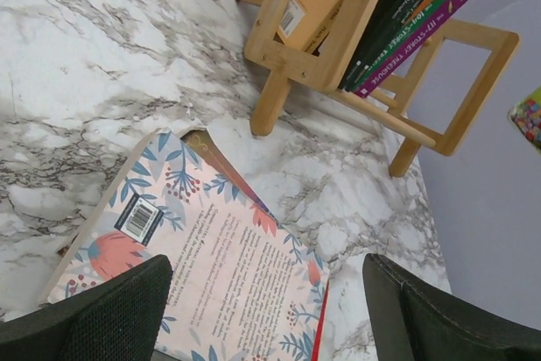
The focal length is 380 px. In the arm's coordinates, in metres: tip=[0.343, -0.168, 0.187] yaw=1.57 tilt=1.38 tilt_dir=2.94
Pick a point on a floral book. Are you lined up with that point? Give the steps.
Floral book: pixel (241, 330)
Spot straight below the gripper: (87, 314)
Error right in the picture: about 0.082 m
Error up in the picture: about -0.009 m
Picture right, in the arm's axes = (cos(yaw), sin(yaw)) = (cos(1.57), sin(1.57)) = (0.001, 1.000)
Picture up, in the arm's axes = (-sin(yaw), cos(yaw)) = (-1.000, 0.001)
Move = error right * picture right + error up * picture up = 0.082 * (0.001, 1.000) + (-0.009) * (-1.000, 0.001) = (0.009, 0.082) m
New position = tip + move = (0.343, -0.168) + (0.009, 0.082) = (0.352, -0.086) m
Distance to move = sqrt(0.009^2 + 0.082^2) = 0.082 m
Lined up (within 0.02 m)? 0.082 >= 0.02, so no
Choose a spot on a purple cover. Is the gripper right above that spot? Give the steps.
Purple cover: pixel (408, 47)
Spot straight below the gripper: (87, 314)
Error right in the picture: about 0.240 m
Error up in the picture: about 0.317 m
Picture right, in the arm's axes = (cos(yaw), sin(yaw)) = (cos(1.57), sin(1.57)) = (0.001, 1.000)
Picture up, in the arm's axes = (-sin(yaw), cos(yaw)) = (-1.000, 0.001)
Move = error right * picture right + error up * picture up = 0.240 * (0.001, 1.000) + 0.317 * (-1.000, 0.001) = (-0.317, 0.240) m
New position = tip + move = (0.343, -0.168) + (-0.317, 0.240) = (0.026, 0.072) m
Distance to move = sqrt((-0.317)^2 + 0.240^2) = 0.398 m
Lined up (within 0.02 m)? 0.398 >= 0.02, so no
